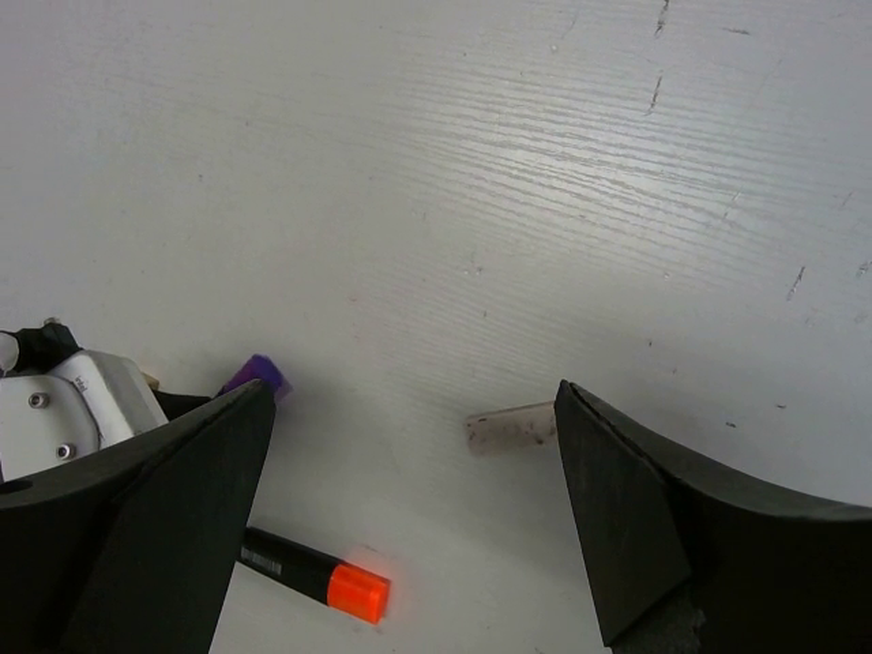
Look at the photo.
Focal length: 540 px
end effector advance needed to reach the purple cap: 107 mm
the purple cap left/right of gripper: left
